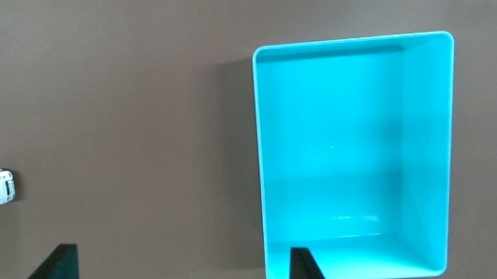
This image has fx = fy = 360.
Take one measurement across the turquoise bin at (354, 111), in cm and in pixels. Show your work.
True size ≈ 25.6 cm
Opposite edges: (259, 165), (450, 153)
Size in pixels = √((450 − 259)² + (165 − 153)²) = 191 px
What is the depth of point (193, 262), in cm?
59.2
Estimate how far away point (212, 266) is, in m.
0.593
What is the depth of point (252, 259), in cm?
59.0
